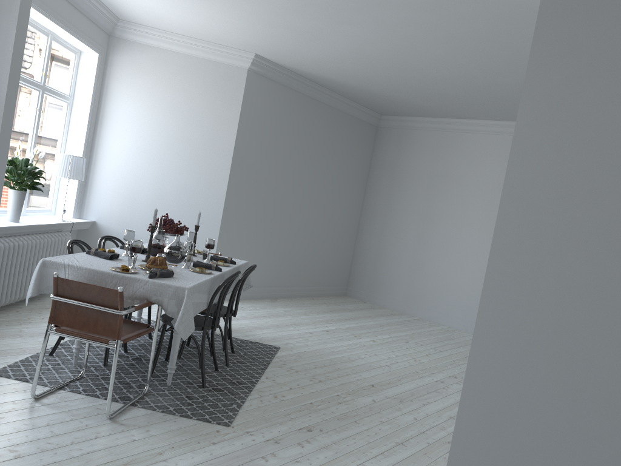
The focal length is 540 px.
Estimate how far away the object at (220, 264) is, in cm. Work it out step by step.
Edge pixels: (210, 262), (230, 264)
Actual size ≈ 18.8 cm
Apparent size = √((230 - 210)² + (264 - 262)²) = 20 px
Depth = focal length · actual size / apparent size = 540 · 18.8 / 20 = 507.6 cm
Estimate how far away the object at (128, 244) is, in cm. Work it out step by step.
Edge pixels: (130, 229), (125, 255)
Actual size ≈ 21.4 cm
Apparent size = √((130 - 125)² + (255 - 229)²) = 26 px
Depth = focal length · actual size / apparent size = 540 · 21.4 / 26 = 444.5 cm
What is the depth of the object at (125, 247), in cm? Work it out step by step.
Edge pixels: (119, 247), (147, 251)
Actual size ≈ 24.3 cm
Apparent size = √((147 - 119)² + (251 - 247)²) = 28 px
Depth = focal length · actual size / apparent size = 540 · 24.3 / 28 = 468.6 cm
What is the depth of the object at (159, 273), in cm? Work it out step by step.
Edge pixels: (148, 273), (173, 273)
Actual size ≈ 17.6 cm
Apparent size = 173 - 148 = 25 px
Depth = focal length · actual size / apparent size = 540 · 17.6 / 25 = 380.2 cm
